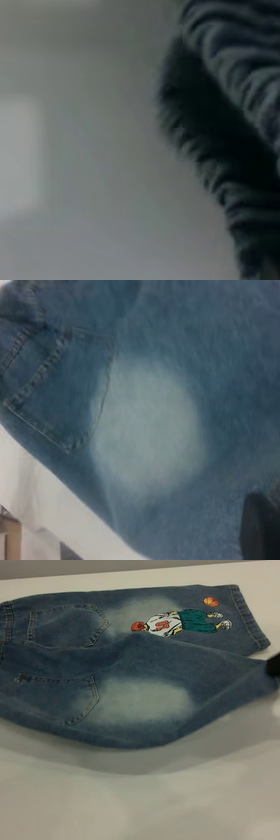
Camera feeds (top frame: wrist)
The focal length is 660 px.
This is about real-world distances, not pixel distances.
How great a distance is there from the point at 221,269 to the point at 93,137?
0.196ft

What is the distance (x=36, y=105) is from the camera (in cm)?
20.4

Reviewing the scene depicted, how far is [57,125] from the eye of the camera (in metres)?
0.20

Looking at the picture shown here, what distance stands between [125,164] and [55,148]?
0.02 metres

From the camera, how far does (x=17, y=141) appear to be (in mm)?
204

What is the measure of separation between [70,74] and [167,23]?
3.4cm

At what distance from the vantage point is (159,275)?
0.697 feet

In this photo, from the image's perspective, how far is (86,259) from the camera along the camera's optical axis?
0.687 ft

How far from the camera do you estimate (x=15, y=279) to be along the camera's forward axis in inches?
8.14

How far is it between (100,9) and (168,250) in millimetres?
80

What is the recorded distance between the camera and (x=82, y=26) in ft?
0.67

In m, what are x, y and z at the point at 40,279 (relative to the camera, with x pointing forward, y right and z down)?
(0.208, -0.032, 0.045)

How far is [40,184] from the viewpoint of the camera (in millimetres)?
206

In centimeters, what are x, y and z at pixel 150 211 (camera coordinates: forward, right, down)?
(21.1, 0.3, 2.3)

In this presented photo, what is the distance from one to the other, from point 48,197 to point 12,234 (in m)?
0.02

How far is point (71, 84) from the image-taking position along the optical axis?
205 millimetres

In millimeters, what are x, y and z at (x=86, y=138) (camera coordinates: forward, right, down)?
(206, -17, 0)

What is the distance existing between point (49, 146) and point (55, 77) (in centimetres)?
2.2
